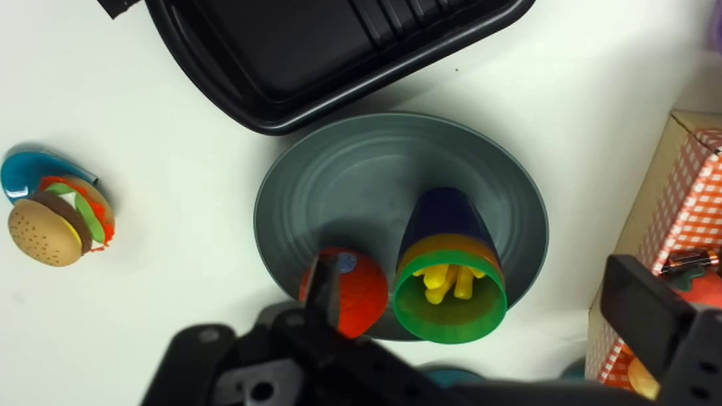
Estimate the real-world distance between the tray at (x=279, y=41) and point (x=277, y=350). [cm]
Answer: 29.7 cm
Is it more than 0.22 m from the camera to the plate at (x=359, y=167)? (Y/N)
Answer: Y
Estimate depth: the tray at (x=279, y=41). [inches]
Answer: 14.3 in
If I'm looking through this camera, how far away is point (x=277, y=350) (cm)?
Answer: 11.1 cm
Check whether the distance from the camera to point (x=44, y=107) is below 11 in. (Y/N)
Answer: N
